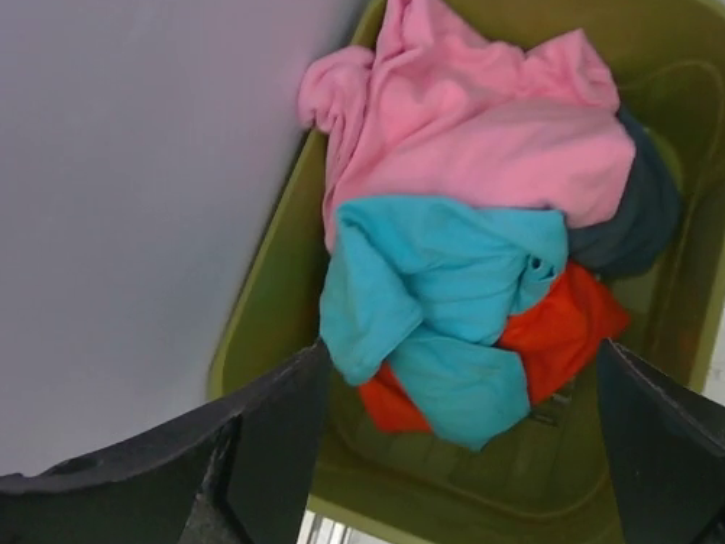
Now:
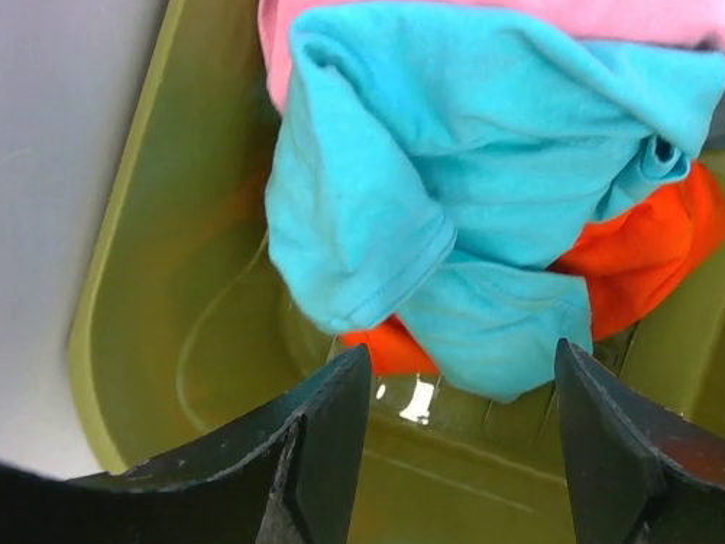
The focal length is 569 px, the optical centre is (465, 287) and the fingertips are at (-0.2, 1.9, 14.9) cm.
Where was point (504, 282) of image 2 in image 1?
[460, 352]
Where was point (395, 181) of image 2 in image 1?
[386, 282]
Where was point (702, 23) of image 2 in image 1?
[538, 197]
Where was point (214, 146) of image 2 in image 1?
[294, 274]
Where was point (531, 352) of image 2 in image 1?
[489, 406]
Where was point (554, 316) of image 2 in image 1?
[501, 378]
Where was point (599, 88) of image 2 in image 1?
[489, 231]
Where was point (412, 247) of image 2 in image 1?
[396, 318]
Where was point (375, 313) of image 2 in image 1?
[374, 358]
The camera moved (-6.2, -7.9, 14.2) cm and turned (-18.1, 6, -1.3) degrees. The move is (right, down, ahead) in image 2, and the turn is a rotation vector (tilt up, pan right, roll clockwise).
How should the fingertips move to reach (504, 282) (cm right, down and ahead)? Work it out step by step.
Match in image 1: (460, 352)
Lens distortion: small
Without the rotation = (460, 352) rotated by (18.1, -6, 1.3) degrees = (400, 169)
Disparity in y = 169 - 282 = -113 px
Pixels from centre = 169 - 287 = -118 px
Depth = (focal length * move down - pixels from centre * move ahead) / disparity = (569 * (-7.9) - (-118) * 14.2) / (-113) = (-4495.1 - (-1675.6)) / (-113) = -2819.5 / (-113) = 25.0 cm
Right of the camera = (x - centre x) * depth / focal length = (504 - 465) * 25.0 / 569 = 1.7 cm
Down from the camera = (y - centre y) * depth / focal length = (282 - 287) * 25.0 / 569 = -0.2 cm
Offset = (right, down, depth) - fingertips = (1.7, -0.2, 25.0) - (-0.2, 1.9, 14.9) = (1.9, -2.1, 10.1) cm
Would closing now pinch that exact spot? no
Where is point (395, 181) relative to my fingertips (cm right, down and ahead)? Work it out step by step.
Match in image 1: (386, 282)
Lens distortion: small
Without the rotation = (386, 282) rotated by (18.1, -6, 1.3) degrees = (320, 90)
Disparity in y = 90 - 181 = -91 px
Pixels from centre = 90 - 287 = -197 px
Depth = (focal length * move down - pixels from centre * move ahead) / disparity = (569 * (-7.9) - (-197) * 14.2) / (-91) = (-4495.1 - (-2797.4)) / (-91) = -1697.7 / (-91) = 18.7 cm
Right of the camera = (x - centre x) * depth / focal length = (395 - 465) * 18.7 / 569 = -2.3 cm
Down from the camera = (y - centre y) * depth / focal length = (181 - 287) * 18.7 / 569 = -3.5 cm
Offset = (right, down, depth) - fingertips = (-2.3, -3.5, 18.7) - (-0.2, 1.9, 14.9) = (-2.1, -5.4, 3.8) cm
Would closing now pinch that exact spot? no
